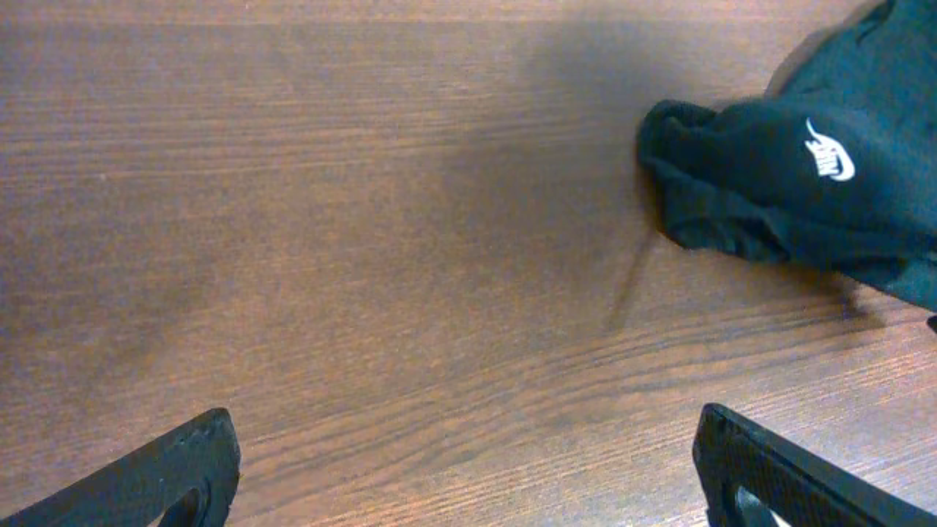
- Tell me how much farther the gripper must advance to line up with the black fabric at column 766, row 202. Measure in m.
- 0.223 meters.
- lateral offset of the black fabric at column 766, row 202 from the gripper fingers (m)?
- 0.193 meters to the right.
- find the forward offset of the white printed logo at column 835, row 163 from the fingertips along the tool axis
Measure in m.
- 0.233 meters.
- How far left or right of the fingertips is the white printed logo at column 835, row 163 (m)?
- 0.237 meters to the right.
